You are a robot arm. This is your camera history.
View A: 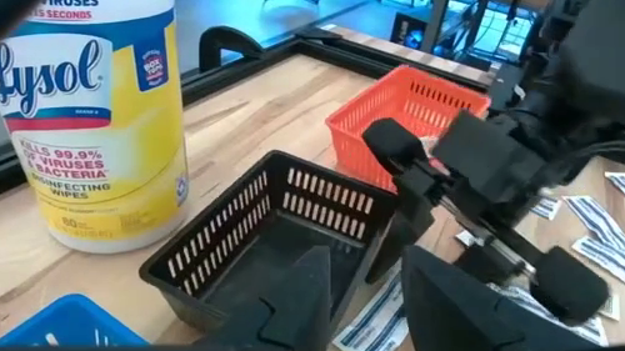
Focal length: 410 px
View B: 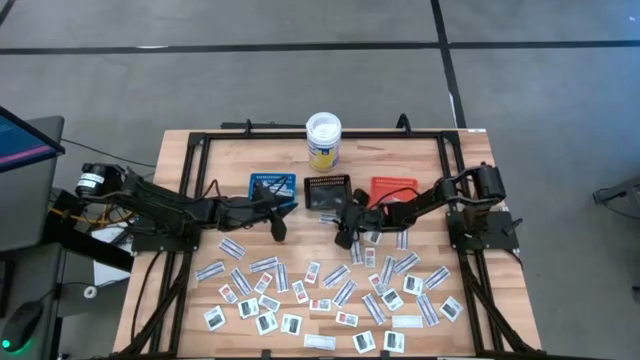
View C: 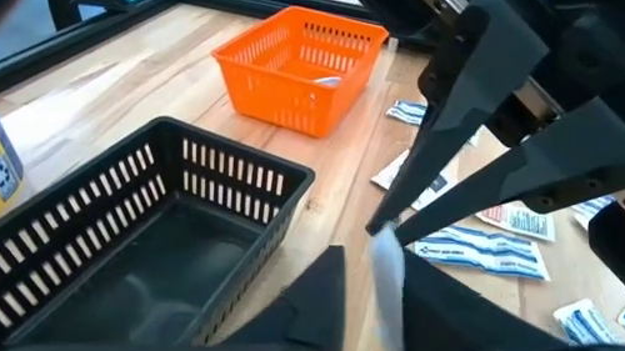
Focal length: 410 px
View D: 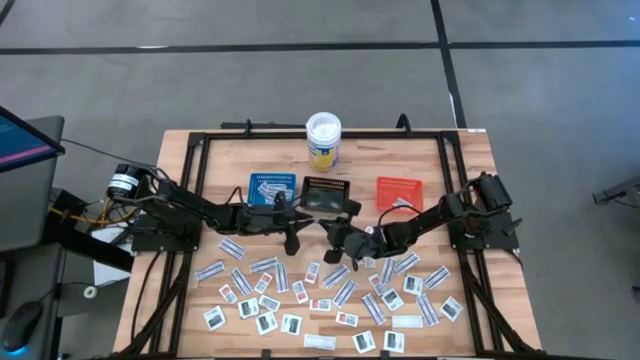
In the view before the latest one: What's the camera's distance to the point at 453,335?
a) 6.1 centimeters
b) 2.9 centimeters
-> a) 6.1 centimeters
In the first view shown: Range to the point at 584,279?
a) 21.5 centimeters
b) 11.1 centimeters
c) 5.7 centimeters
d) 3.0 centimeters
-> a) 21.5 centimeters
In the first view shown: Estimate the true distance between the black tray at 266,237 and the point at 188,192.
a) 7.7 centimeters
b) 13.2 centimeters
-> a) 7.7 centimeters
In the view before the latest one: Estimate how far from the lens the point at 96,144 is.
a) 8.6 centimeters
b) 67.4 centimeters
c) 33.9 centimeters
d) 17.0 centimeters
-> c) 33.9 centimeters
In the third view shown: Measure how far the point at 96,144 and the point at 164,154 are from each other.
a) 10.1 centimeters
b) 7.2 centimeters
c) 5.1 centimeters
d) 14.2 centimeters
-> a) 10.1 centimeters
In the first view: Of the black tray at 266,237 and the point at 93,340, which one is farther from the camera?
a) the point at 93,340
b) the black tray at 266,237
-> b) the black tray at 266,237
